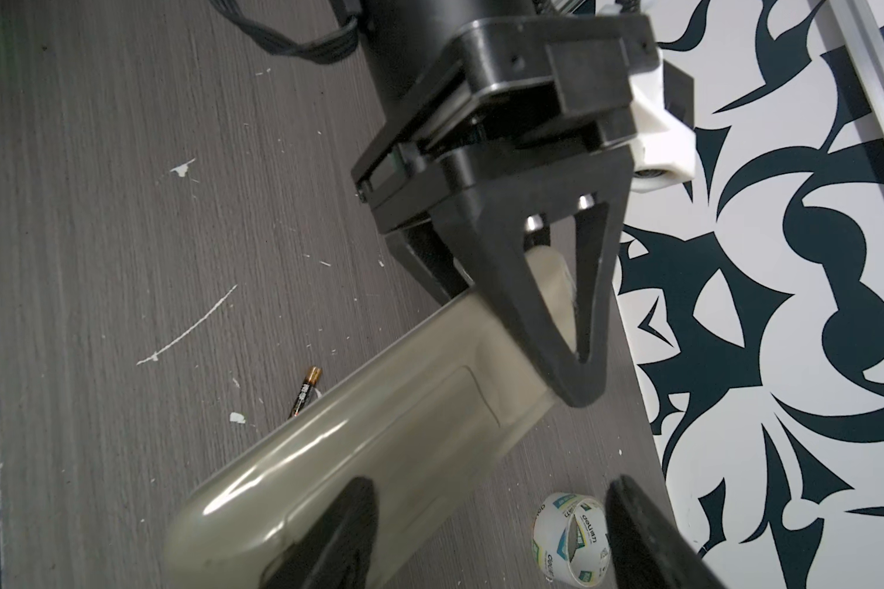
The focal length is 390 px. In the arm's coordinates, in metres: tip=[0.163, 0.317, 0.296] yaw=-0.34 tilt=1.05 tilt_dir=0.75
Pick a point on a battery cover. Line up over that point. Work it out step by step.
Battery cover: at (432, 402)
Where the gripper would land: (443, 491)
Gap right in the image ~ -0.009 m
Gap up in the image ~ 0.021 m
Image right, in the arm's axes = (cos(yaw), sin(yaw)) = (cos(-0.34), sin(-0.34)) = (0.943, -0.333)
Image up, in the arm's axes = (-sin(yaw), cos(yaw)) = (0.333, 0.943)
Move = gap right * image right + gap up * image up = -0.009 * (0.943, -0.333) + 0.021 * (0.333, 0.943) = (-0.001, 0.023) m
Goal = tip + move = (0.163, 0.317) + (-0.001, 0.023) = (0.162, 0.340) m
Distance to move = sqrt((-0.001)**2 + 0.023**2) = 0.023 m
Lined up already (within 0.02 m)? 0.023 >= 0.02, so no
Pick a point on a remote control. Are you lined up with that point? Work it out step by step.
Remote control: at (347, 451)
Where the gripper would land: (443, 491)
Gap right in the image ~ -0.028 m
Gap up in the image ~ 0.009 m
Image right, in the arm's axes = (cos(yaw), sin(yaw)) = (cos(-0.34), sin(-0.34)) = (0.943, -0.333)
Image up, in the arm's axes = (-sin(yaw), cos(yaw)) = (0.333, 0.943)
Move = gap right * image right + gap up * image up = -0.028 * (0.943, -0.333) + 0.009 * (0.333, 0.943) = (-0.023, 0.018) m
Goal = tip + move = (0.163, 0.317) + (-0.023, 0.018) = (0.140, 0.335) m
Distance to move = sqrt((-0.023)**2 + 0.018**2) = 0.029 m
Lined up (within 0.02 m)? 0.029 >= 0.02, so no
